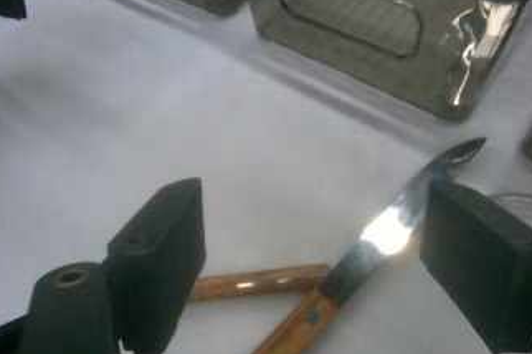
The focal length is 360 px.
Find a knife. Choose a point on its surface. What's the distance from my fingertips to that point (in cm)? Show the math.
Where the fingertips would meet: at (308, 198), depth ≈ 11.2 cm
Knife: at (384, 239), depth ≈ 15.6 cm
Ahead = object depth − fingertip depth = 15.6 − 11.2 = 4.4 cm
Right of the fingertips ≈ 3.6 cm
Down from the fingertips ≈ 2.0 cm
Total distance = √(ahead² + right² + down²) = √(4.4² + 3.6² + 2.0²) = 6.0 cm
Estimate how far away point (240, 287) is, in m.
0.154
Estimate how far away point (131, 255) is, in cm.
6.4
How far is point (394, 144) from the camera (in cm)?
19.5
